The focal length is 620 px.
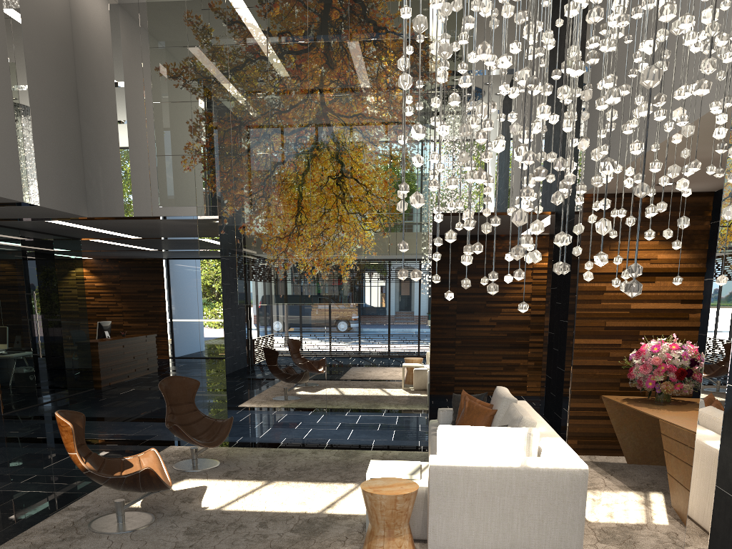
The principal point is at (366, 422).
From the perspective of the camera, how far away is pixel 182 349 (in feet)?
58.8

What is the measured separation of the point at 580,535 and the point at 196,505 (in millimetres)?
3101

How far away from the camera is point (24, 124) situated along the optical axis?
6.95 meters

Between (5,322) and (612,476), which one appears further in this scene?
(5,322)

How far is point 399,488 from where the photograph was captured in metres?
4.06

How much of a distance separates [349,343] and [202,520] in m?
3.98

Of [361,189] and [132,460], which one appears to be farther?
[361,189]

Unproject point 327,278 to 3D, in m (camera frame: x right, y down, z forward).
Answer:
(-0.45, -1.69, 7.24)

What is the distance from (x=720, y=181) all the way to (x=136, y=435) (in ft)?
23.1

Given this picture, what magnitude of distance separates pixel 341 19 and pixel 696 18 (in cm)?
418

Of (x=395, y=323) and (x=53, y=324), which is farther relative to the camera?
(x=53, y=324)

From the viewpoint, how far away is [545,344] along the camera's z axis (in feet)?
26.9

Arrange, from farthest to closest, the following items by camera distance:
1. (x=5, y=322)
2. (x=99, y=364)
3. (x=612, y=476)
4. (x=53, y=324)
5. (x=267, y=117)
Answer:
1. (x=99, y=364)
2. (x=53, y=324)
3. (x=5, y=322)
4. (x=267, y=117)
5. (x=612, y=476)

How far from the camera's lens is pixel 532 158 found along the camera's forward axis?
5.06 feet

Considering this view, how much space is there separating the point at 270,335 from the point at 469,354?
13.6 ft

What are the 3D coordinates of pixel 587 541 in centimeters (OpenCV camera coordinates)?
(162, 87, 449)

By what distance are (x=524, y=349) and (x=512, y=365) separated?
34cm

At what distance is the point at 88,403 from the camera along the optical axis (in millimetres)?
10331

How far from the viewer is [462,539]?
13.6 feet

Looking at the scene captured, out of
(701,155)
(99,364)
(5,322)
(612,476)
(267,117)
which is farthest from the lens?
(99,364)

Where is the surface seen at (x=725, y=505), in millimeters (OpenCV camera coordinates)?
(1904, 440, 3260)

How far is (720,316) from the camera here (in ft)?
11.0

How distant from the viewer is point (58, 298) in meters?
10.7
